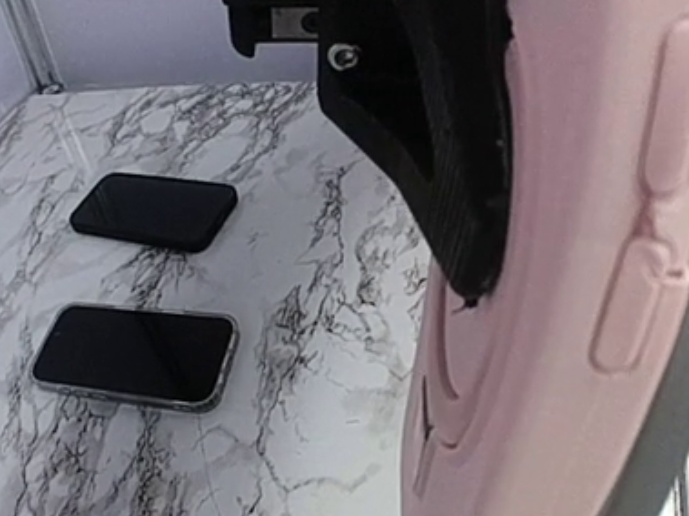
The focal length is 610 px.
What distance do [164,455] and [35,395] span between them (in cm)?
12.2

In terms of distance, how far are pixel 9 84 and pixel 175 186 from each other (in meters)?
0.44

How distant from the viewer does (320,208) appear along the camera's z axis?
0.51m

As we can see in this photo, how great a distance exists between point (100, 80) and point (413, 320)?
649 millimetres

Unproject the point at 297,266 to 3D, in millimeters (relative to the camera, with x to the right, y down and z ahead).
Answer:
(-36, 6, 462)

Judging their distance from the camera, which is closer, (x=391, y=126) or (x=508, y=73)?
(x=508, y=73)

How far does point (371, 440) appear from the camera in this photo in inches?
13.81

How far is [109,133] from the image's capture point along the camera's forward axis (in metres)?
0.65

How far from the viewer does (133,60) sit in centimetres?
78.7

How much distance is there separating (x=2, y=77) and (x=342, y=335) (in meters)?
0.66

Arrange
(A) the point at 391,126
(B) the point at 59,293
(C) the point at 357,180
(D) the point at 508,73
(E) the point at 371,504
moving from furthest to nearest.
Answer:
(C) the point at 357,180
(B) the point at 59,293
(E) the point at 371,504
(A) the point at 391,126
(D) the point at 508,73

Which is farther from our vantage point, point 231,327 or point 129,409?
point 231,327

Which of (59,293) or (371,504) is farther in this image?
(59,293)

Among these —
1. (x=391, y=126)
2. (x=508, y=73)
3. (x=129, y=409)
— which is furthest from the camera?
(x=129, y=409)

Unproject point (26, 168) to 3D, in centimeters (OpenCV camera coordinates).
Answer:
(-35.7, -10.0, 62.2)

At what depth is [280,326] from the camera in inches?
16.57

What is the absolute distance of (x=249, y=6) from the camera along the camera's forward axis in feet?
0.42

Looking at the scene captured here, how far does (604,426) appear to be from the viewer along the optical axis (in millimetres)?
47

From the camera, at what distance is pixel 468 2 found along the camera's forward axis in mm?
65

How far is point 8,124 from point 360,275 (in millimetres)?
553

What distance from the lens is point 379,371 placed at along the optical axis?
0.39 meters

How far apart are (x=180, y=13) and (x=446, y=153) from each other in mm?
750

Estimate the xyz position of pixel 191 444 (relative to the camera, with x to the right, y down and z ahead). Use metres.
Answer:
(-0.095, 0.115, 0.362)
